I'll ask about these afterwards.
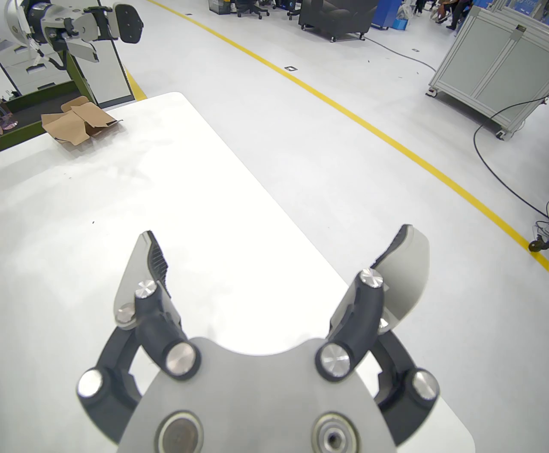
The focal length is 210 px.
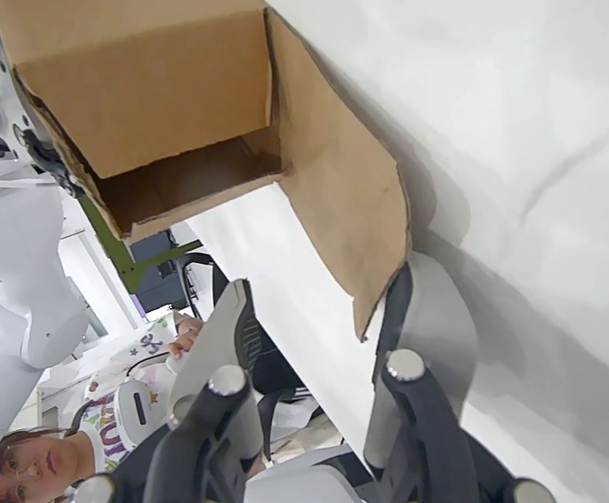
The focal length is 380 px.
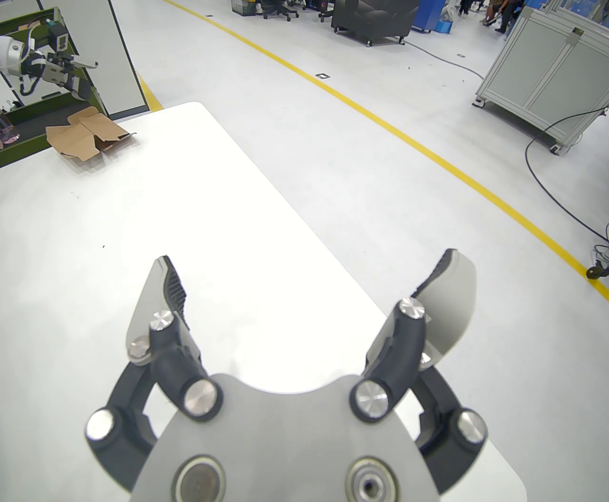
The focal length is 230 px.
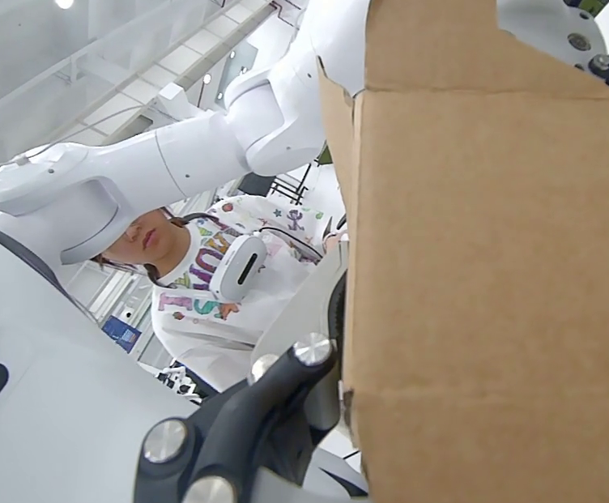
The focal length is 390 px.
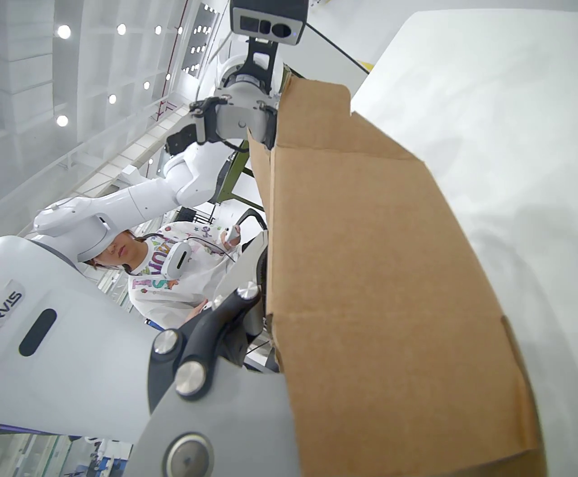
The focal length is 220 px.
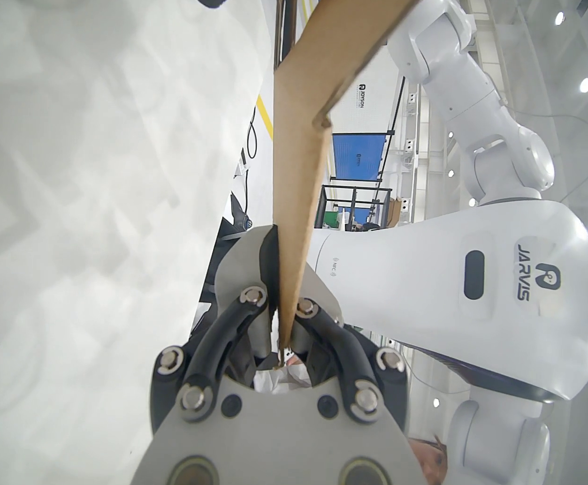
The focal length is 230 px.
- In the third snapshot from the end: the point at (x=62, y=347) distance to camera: 15.2 inches.
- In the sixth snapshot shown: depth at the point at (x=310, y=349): 3.5 inches.
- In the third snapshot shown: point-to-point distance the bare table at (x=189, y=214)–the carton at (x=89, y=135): 13.2 inches.
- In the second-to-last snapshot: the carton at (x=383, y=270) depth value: 2.8 inches.
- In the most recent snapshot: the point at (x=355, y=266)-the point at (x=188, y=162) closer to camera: The point at (x=188, y=162).
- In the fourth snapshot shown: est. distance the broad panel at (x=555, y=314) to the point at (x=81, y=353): 16.9 inches.
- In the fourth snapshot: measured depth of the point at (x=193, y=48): 252.4 inches.
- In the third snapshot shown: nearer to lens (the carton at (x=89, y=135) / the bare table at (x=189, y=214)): The bare table.
